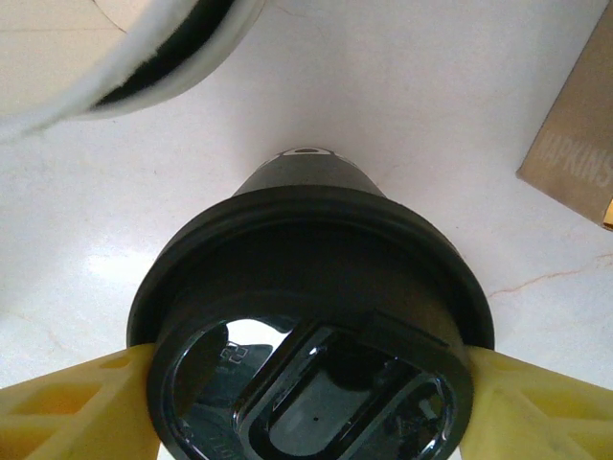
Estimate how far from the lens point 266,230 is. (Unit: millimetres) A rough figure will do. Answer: 79
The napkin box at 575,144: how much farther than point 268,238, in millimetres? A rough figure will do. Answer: 71
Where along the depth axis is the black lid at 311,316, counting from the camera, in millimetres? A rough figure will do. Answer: 66
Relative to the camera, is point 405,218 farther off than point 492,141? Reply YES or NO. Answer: NO
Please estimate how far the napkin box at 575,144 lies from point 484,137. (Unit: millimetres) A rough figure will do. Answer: 37
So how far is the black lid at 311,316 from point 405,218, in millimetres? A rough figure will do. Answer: 29
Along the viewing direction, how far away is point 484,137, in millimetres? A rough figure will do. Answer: 174
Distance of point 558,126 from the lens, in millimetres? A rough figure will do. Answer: 159
